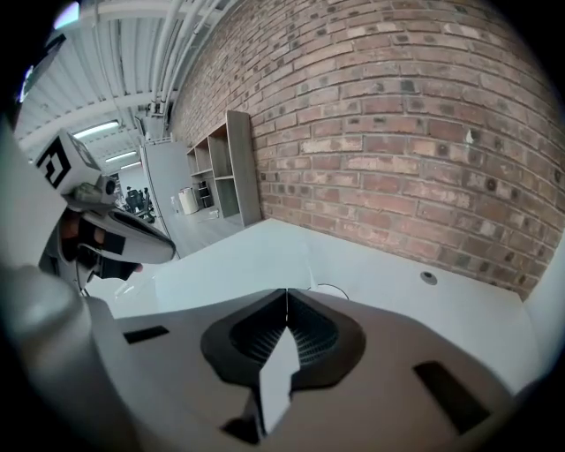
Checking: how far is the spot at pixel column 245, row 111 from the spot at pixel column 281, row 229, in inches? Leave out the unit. 25.7
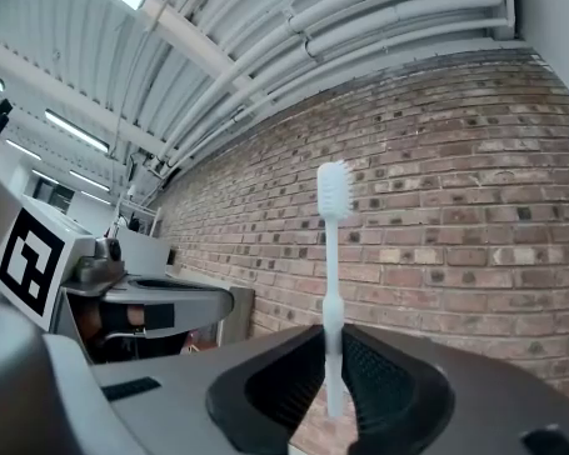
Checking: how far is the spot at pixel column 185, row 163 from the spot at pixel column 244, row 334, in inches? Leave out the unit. 103.4
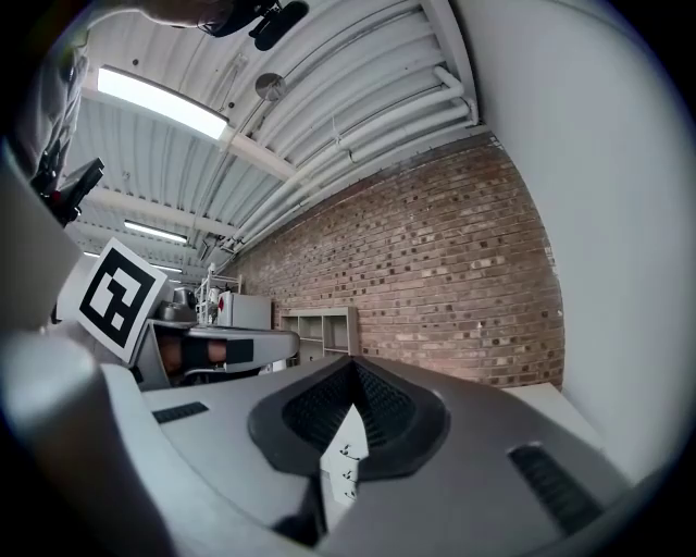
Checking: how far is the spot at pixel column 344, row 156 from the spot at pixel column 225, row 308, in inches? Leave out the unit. 76.3
